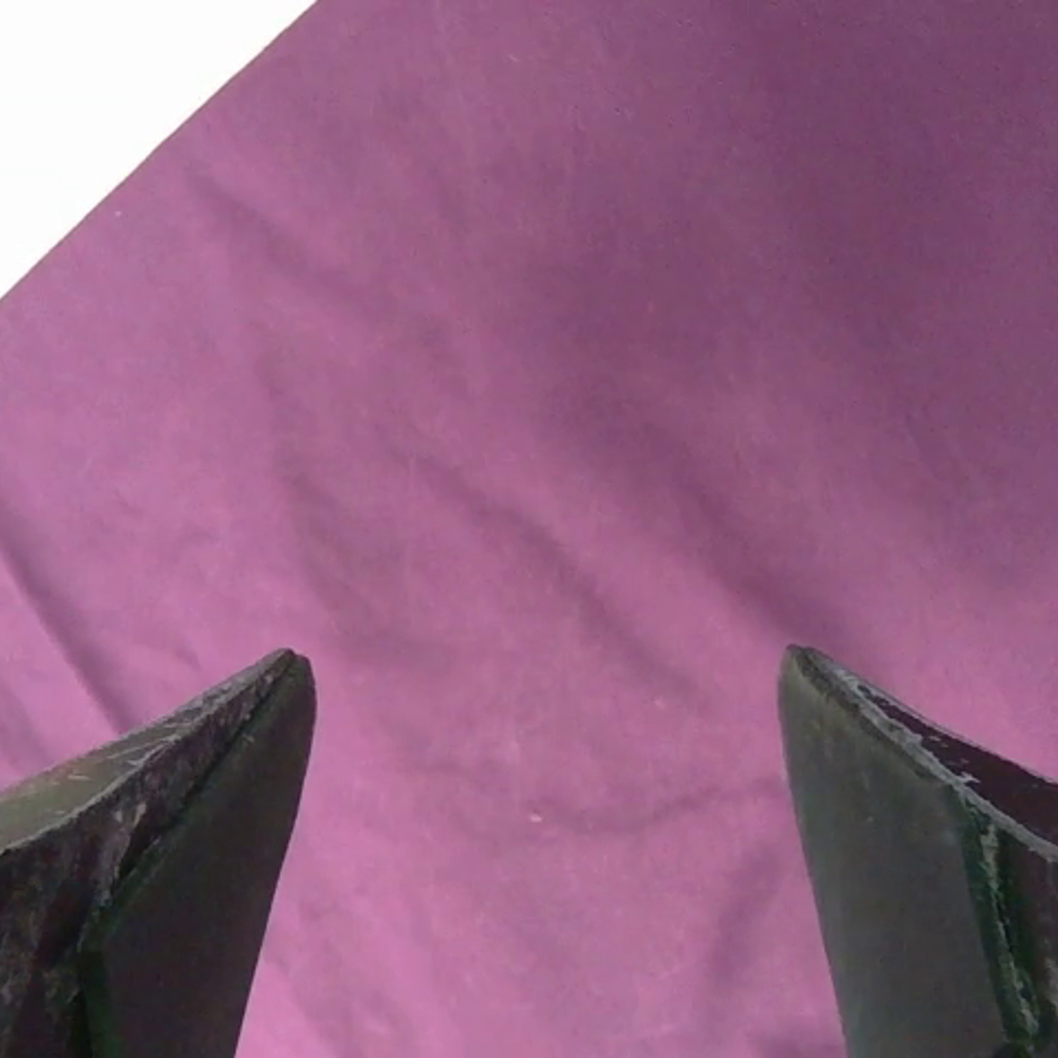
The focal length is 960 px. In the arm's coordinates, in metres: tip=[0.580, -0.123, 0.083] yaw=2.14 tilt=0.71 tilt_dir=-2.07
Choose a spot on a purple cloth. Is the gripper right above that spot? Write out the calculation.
Purple cloth: pixel (624, 342)
Spot straight below the gripper: (652, 567)
Error right in the picture: about -0.007 m
Error up in the picture: about 0.046 m
Picture right, in the arm's axes = (cos(yaw), sin(yaw)) = (cos(2.14), sin(2.14)) = (-0.539, 0.842)
Picture up, in the arm's axes = (-sin(yaw), cos(yaw)) = (-0.842, -0.539)
Move = error right * picture right + error up * picture up = -0.007 * (-0.539, 0.842) + 0.046 * (-0.842, -0.539) = (-0.035, -0.031) m
Goal = tip + move = (0.580, -0.123) + (-0.035, -0.031) = (0.545, -0.154) m
Length of the move = sqrt((-0.035)^2 + (-0.031)^2) = 0.047 m
Lined up (within 0.02 m)? 0.047 >= 0.02, so no
